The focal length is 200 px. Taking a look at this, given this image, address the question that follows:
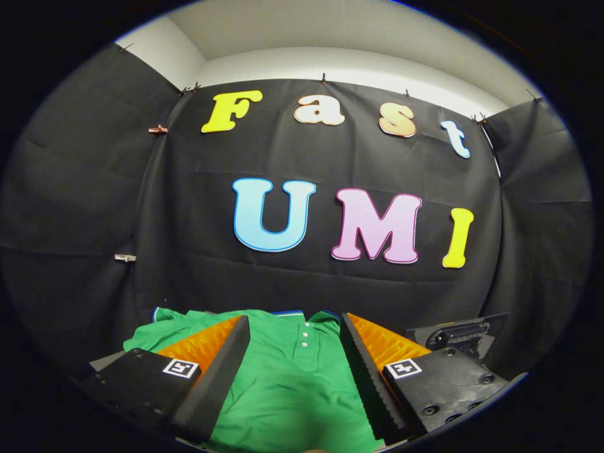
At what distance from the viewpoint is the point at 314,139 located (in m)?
0.823

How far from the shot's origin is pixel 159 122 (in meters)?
0.751

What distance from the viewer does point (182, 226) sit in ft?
2.584

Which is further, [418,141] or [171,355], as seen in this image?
[418,141]

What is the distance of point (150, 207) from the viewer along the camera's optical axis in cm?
76.3

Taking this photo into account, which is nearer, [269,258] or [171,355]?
[171,355]

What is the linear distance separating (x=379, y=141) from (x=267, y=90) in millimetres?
679

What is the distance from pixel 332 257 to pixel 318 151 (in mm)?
514

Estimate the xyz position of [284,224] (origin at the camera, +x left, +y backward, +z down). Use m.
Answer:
(0.067, -0.787, -0.007)

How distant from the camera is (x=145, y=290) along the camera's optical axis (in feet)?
2.359

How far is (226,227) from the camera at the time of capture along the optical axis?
786 mm

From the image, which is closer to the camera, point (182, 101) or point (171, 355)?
point (171, 355)

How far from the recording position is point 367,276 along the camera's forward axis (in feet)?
2.488

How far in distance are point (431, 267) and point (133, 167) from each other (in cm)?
146.9

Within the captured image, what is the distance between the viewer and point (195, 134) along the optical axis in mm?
826

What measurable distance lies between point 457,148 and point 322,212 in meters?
0.937

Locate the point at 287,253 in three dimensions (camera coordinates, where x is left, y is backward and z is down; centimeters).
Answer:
(5.7, -77.7, 12.1)
